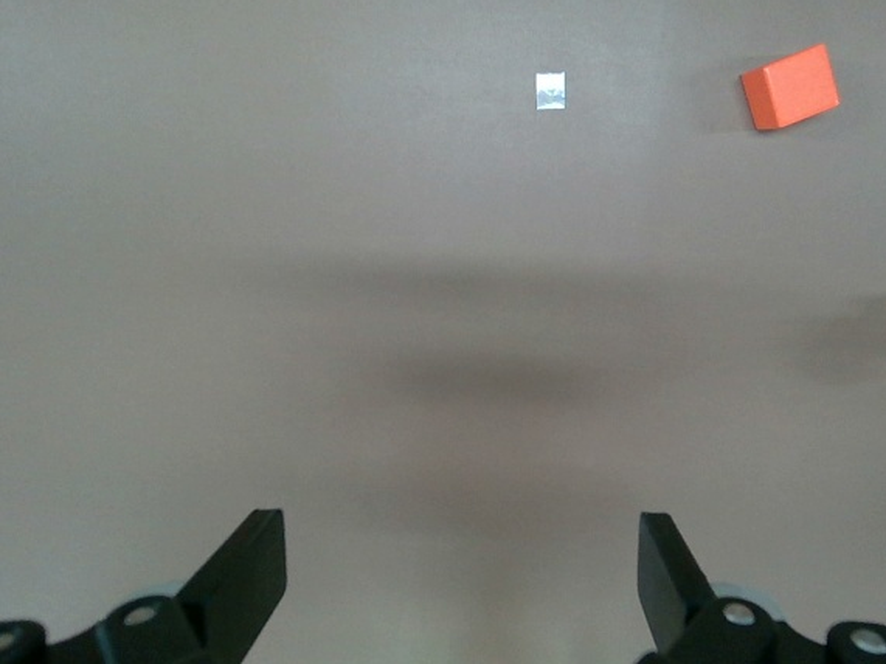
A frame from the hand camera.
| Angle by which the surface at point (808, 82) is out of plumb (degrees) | 89 |
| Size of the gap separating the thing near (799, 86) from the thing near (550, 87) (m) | 0.141 |
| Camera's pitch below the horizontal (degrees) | 72 |
